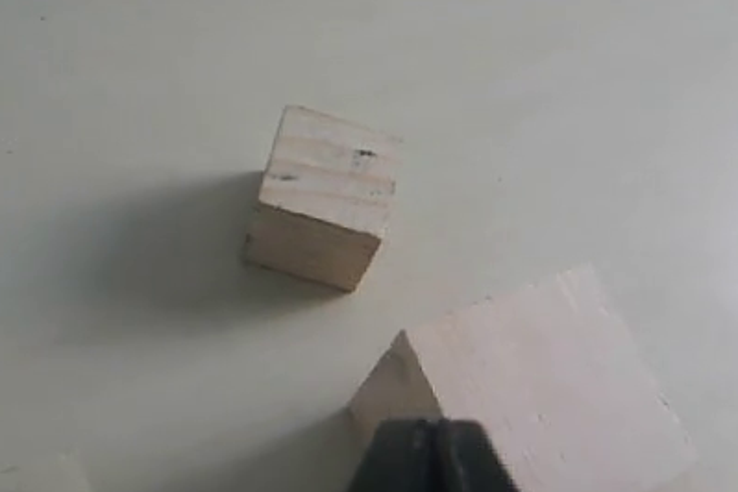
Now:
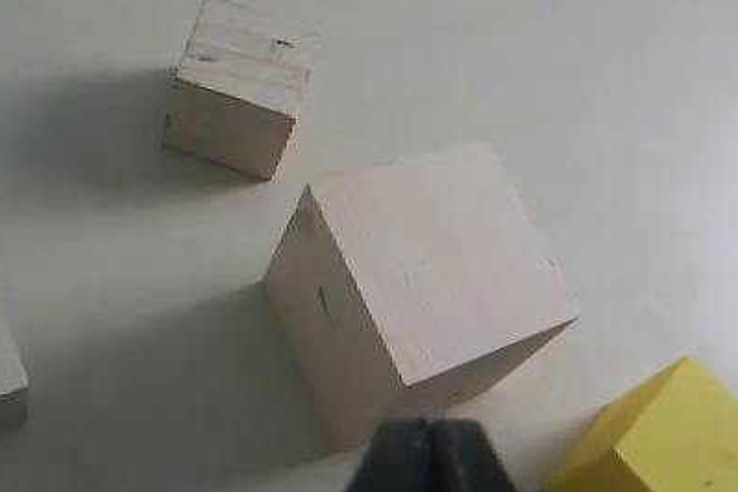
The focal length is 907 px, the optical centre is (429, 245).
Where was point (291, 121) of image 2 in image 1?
[377, 240]
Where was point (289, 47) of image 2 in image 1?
[373, 157]
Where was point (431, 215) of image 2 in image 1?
[534, 356]
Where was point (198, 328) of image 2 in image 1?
[283, 463]
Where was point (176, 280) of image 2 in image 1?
[259, 410]
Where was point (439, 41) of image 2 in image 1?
[522, 125]
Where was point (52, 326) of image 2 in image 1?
[134, 470]
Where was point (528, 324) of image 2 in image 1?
[643, 479]
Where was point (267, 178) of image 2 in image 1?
[350, 290]
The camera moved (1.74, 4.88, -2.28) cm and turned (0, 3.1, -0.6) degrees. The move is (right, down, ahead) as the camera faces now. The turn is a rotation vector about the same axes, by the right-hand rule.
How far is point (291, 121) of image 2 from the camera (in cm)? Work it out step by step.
In image 1: (377, 240)
Lens distortion: small
Without the rotation = (377, 240) rotated by (0, -3.1, 0.6) degrees = (328, 239)
Disparity in y = 239 - 121 = 118 px
Pixels from centre = 239 - 245 = -6 px
Depth = (focal length × move down - pixels from centre × move ahead) / disparity = (907 × 4.88 - (-6) × (-2.28)) / 118 = (4426.16 - 13.68) / 118 = 4412.48 / 118 = 37.4 cm
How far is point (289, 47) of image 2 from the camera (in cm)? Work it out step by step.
In image 1: (373, 157)
Lens distortion: small
Without the rotation = (373, 157) rotated by (0, -3.1, 0.6) degrees = (324, 156)
Disparity in y = 156 - 47 = 109 px
Pixels from centre = 156 - 245 = -89 px
Depth = (focal length × move down - pixels from centre × move ahead) / disparity = (907 × 4.88 - (-89) × (-2.28)) / 109 = (4426.16 - 202.92) / 109 = 4223.24 / 109 = 38.7 cm
